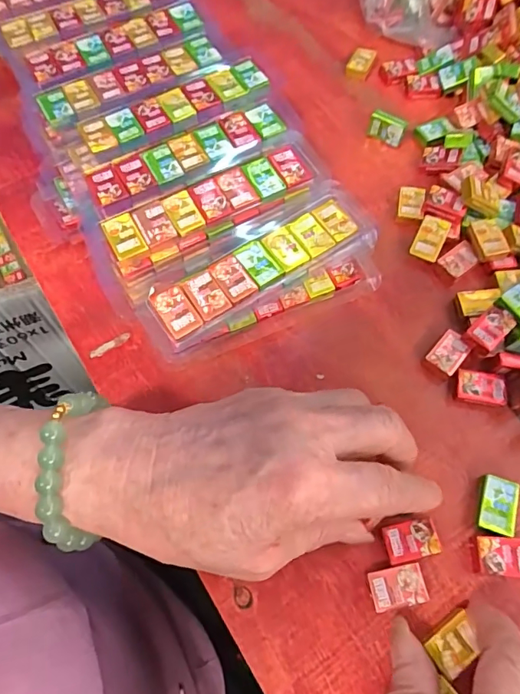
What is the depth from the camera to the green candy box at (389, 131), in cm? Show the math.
Edges: (369, 120), (403, 136)
Physical size across the line of sight ≈ 2.7 cm
Size in pixels = √((403 − 369)² + (136 − 120)²) = 38 px
Focal length ≈ 470 px
Distance from the camera = focal length × physical size / size in pixels = 470 × 2.7 / 38 = 33.4 cm
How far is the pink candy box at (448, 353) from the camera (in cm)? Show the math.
Edges: (461, 335), (435, 368)
Physical size across the line of sight ≈ 2.3 cm
Size in pixels = √((461 − 435)² + (368 − 335)²) = 42 px
Distance from the camera = focal length × physical size / size in pixels = 470 × 2.3 / 42 = 25.7 cm
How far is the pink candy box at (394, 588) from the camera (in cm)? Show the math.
Edges: (370, 594), (424, 581)
Physical size across the line of sight ≈ 2.5 cm
Size in pixels = √((424 − 370)² + (594 − 581)²) = 56 px
Distance from the camera = focal length × physical size / size in pixels = 470 × 2.5 / 56 = 21.0 cm
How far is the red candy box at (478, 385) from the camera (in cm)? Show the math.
Edges: (456, 384), (506, 392)
Physical size across the line of sight ≈ 2.8 cm
Size in pixels = √((506 − 456)² + (392 − 384)²) = 51 px
Distance from the camera = focal length × physical size / size in pixels = 470 × 2.8 / 51 = 25.8 cm
